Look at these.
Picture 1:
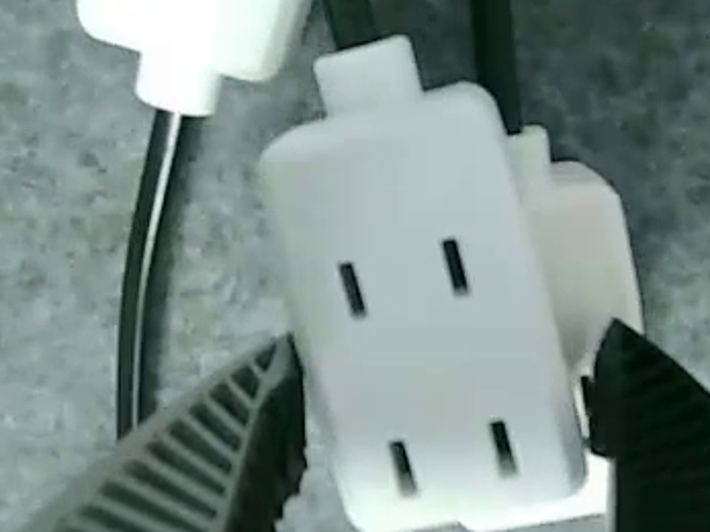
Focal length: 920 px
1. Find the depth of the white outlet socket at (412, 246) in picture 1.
4.2 in
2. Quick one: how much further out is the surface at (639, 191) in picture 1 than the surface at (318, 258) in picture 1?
1.0 in
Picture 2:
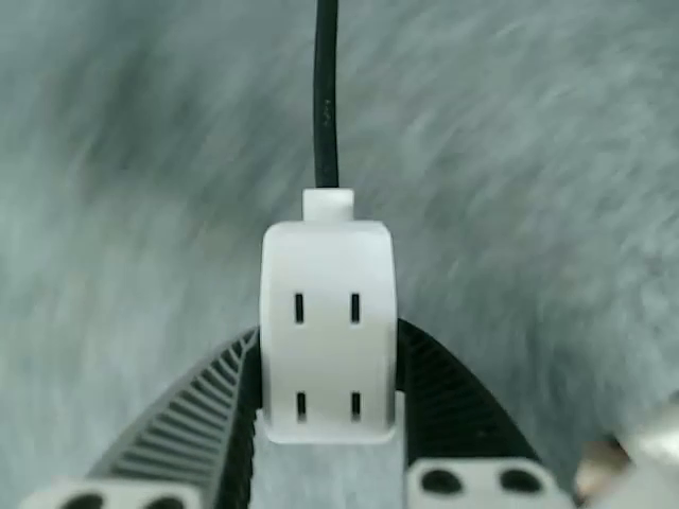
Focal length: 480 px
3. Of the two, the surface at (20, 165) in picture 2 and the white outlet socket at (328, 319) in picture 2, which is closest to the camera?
The white outlet socket at (328, 319) in picture 2
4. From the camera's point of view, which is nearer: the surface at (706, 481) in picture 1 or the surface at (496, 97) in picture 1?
The surface at (706, 481) in picture 1
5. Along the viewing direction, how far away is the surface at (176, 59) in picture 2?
5.9 in
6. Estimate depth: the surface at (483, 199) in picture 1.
4.1 in
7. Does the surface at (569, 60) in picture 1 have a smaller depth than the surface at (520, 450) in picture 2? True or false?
False
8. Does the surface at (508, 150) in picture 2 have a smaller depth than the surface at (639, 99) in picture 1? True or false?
False
